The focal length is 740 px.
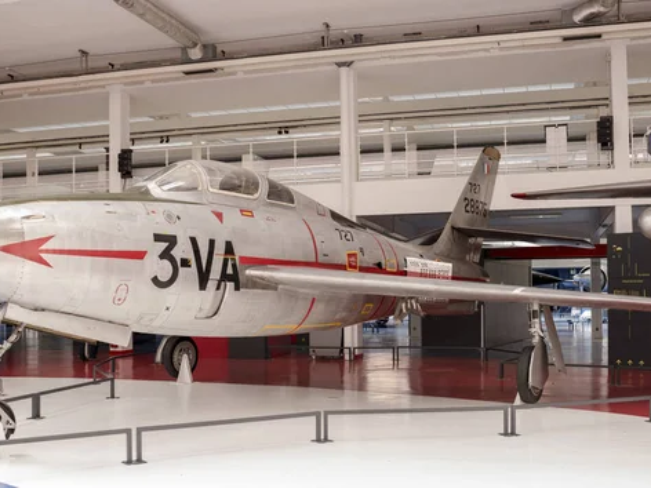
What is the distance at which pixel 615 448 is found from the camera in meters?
7.48

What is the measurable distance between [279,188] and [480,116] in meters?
15.6

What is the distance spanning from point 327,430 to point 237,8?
10.4 metres

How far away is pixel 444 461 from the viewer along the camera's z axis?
6993 millimetres

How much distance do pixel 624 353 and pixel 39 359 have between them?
13.9 m

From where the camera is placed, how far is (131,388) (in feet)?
41.4

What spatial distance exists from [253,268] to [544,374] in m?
4.05

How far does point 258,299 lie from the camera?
9.02 meters

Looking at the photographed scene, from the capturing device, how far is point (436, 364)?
16.1m

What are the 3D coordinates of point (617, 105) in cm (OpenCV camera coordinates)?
(616, -293, 1567)

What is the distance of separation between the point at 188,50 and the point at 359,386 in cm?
929

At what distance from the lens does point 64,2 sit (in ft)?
49.0

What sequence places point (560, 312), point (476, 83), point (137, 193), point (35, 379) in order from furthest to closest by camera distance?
point (560, 312)
point (476, 83)
point (35, 379)
point (137, 193)

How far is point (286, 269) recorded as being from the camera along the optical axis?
353 inches

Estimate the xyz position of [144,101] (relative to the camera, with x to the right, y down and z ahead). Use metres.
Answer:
(-4.89, -3.85, 19.78)

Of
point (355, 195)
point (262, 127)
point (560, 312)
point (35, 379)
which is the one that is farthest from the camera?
point (560, 312)

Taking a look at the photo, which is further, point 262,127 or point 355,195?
point 262,127

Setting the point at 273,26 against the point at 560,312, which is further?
the point at 560,312

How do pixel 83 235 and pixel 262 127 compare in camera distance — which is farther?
pixel 262 127

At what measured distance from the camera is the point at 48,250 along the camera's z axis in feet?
22.6

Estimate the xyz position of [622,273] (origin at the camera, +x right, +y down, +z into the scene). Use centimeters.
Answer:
(570, 57, 1423)

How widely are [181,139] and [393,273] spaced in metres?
16.8

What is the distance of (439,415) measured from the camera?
965 centimetres
